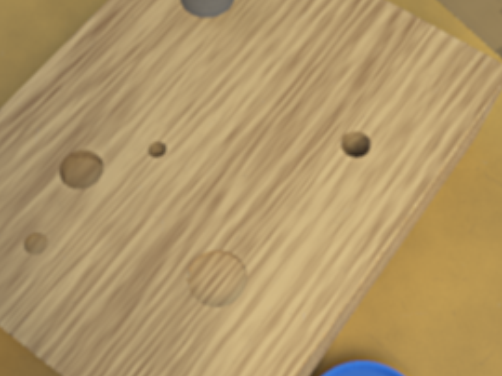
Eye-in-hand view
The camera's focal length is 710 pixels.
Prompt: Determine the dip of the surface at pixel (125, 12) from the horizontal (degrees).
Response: Around 0 degrees.

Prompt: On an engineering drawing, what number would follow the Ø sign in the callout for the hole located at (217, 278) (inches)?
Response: Around 1 inch.

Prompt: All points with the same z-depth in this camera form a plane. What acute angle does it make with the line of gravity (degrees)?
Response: Around 64 degrees.

